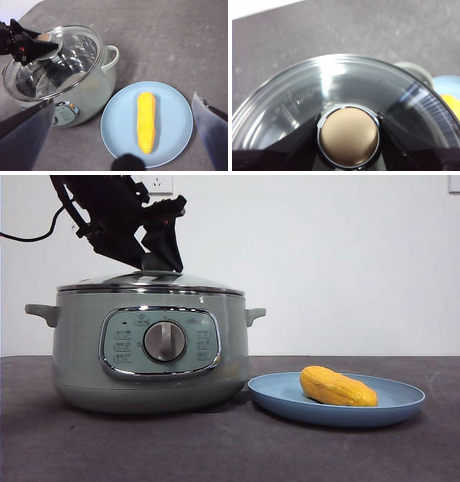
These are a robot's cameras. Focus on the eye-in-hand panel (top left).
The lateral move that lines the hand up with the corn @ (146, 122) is 4 cm to the right.
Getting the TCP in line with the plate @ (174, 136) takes 10 cm to the right and 21 cm down.
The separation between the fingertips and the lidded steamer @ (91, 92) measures 31 cm.
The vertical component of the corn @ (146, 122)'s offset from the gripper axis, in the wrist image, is 19 cm down.
